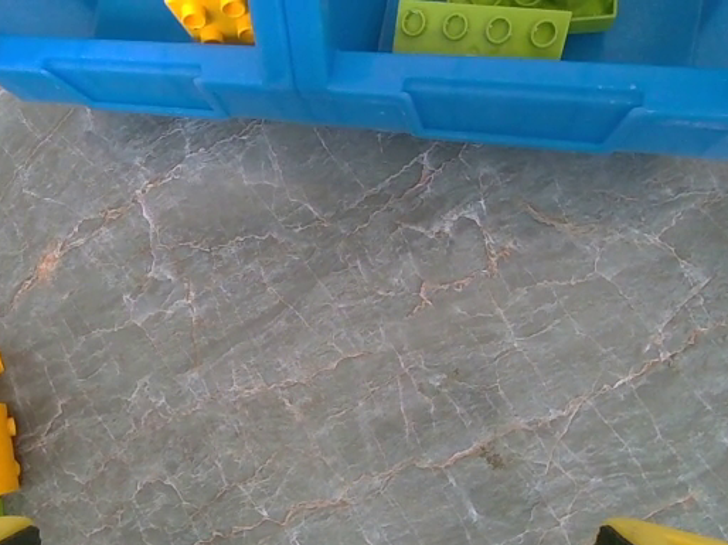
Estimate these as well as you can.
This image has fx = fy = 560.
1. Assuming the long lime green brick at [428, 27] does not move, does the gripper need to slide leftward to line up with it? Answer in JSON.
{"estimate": false}
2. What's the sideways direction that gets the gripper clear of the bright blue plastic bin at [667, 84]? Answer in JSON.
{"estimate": "left"}
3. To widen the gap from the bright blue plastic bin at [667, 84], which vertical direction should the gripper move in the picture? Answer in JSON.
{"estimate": "down"}
